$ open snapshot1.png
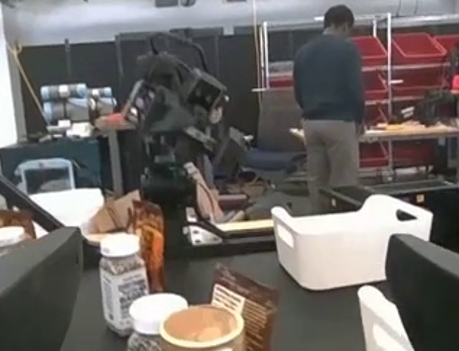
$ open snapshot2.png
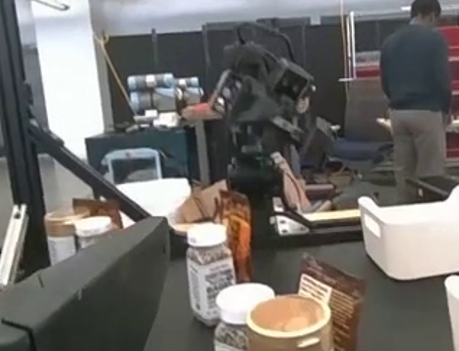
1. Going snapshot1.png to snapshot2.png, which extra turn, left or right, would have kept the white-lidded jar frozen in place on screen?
right
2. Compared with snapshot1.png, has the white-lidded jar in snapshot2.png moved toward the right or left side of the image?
right
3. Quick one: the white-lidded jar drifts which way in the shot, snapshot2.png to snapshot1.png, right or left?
left
